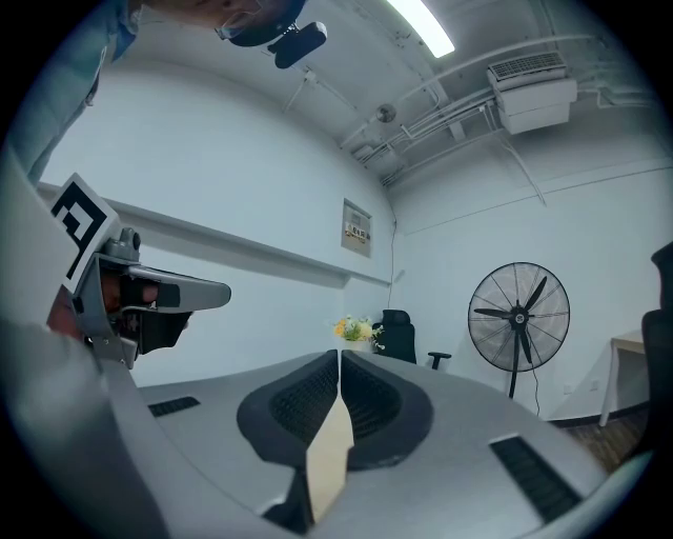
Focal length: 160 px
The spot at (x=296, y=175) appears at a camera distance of 1.2 metres.
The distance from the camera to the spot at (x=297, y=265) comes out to 1.3 metres.
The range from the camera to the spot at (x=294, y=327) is 1.2 metres.
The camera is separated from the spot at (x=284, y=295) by 1.2 metres.
